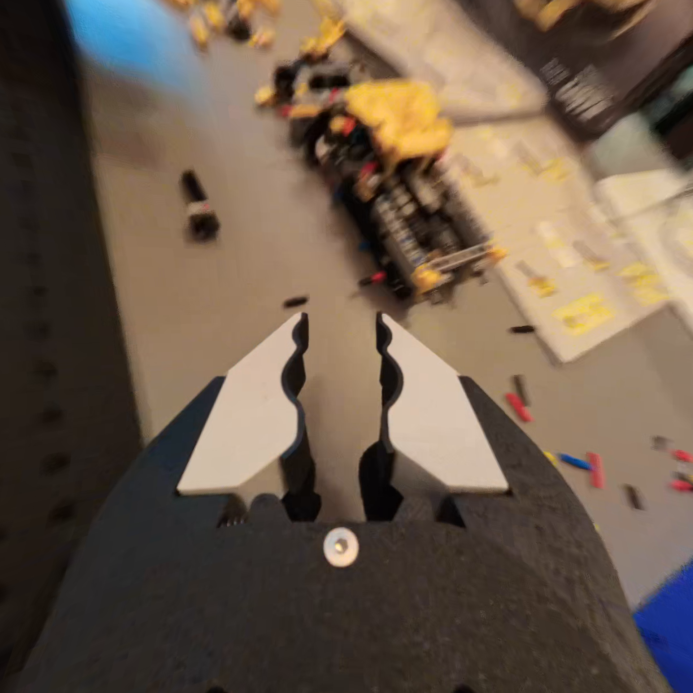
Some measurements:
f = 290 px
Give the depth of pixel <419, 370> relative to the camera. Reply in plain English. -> From the lens, pixel <419, 370> is about 9.6 cm away.
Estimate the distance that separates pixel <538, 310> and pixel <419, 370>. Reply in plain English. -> Between pixel <538, 310> and pixel <419, 370>, the distance is 21.6 cm.
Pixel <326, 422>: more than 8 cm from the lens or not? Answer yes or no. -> Yes
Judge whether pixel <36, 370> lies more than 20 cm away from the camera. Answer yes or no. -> No
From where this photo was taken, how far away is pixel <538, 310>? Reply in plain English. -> Relative to the camera, pixel <538, 310> sits at a depth of 25.3 cm.
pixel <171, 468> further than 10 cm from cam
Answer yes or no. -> No
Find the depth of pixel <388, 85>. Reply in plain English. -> The z-distance from the camera to pixel <388, 85> is 20.2 cm.
